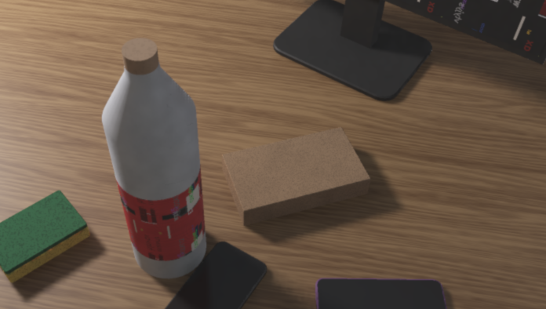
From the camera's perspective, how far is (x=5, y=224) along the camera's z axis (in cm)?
75.1

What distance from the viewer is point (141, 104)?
551 millimetres

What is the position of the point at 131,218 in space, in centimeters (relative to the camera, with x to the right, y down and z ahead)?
(-15.0, 6.8, 66.7)

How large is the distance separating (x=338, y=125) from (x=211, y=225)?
9.81 inches

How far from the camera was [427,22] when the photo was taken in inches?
42.60

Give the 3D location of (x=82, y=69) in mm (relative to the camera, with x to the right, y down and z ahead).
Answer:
(-294, -131, 972)

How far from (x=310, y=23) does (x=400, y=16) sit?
0.532 feet

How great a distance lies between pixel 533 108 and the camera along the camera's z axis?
0.954 meters

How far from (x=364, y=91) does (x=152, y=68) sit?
1.573 feet

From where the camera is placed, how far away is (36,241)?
29.07 inches

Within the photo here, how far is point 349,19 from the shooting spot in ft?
3.285

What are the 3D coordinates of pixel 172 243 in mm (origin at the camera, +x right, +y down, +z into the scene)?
(-110, 97, 688)

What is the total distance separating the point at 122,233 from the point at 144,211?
0.511 feet

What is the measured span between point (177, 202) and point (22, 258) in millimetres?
221

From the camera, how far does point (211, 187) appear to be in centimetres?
83.4

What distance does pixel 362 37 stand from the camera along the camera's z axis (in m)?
1.010

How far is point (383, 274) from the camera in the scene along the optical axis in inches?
29.84
